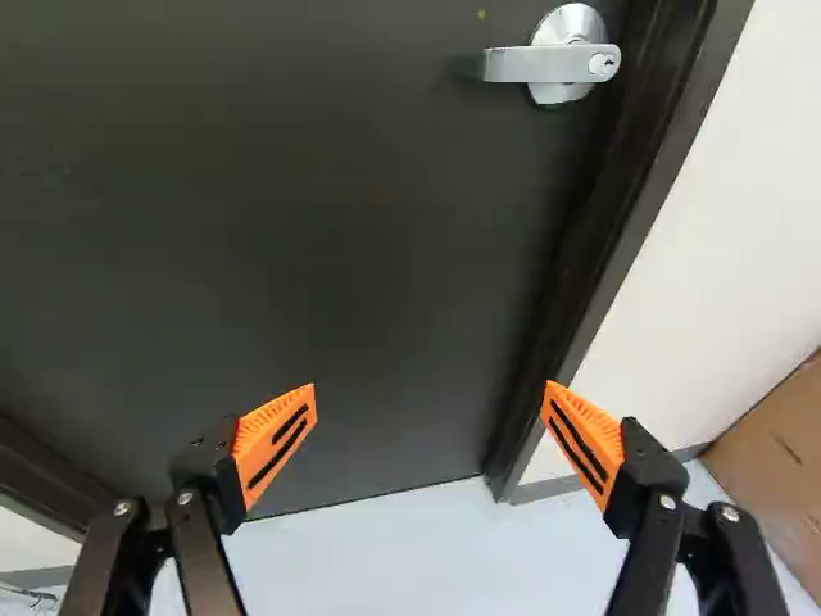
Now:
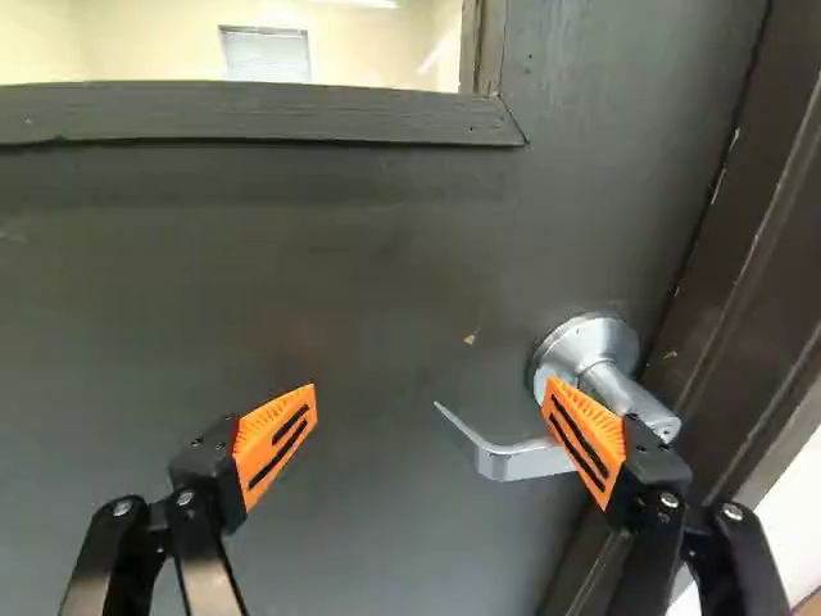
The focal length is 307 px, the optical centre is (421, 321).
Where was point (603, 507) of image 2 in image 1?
on the gripper
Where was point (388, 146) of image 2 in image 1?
out of view
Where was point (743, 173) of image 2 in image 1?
out of view
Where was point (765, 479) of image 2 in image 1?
[685, 128]
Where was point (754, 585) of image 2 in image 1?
on the gripper
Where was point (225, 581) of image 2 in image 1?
on the gripper
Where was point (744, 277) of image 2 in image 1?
out of view
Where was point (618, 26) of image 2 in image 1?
out of view
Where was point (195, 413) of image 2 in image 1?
[294, 56]
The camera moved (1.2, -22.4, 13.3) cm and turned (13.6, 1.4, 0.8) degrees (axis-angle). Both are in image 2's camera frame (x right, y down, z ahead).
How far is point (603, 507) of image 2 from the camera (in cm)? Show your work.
Same point in image 1: it moves with the camera, so can't triangulate
Depth by eye ~ 12.3 cm
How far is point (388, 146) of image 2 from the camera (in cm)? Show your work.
Same point in image 1: out of view, so can't triangulate
Depth by eye ~ 14.5 cm
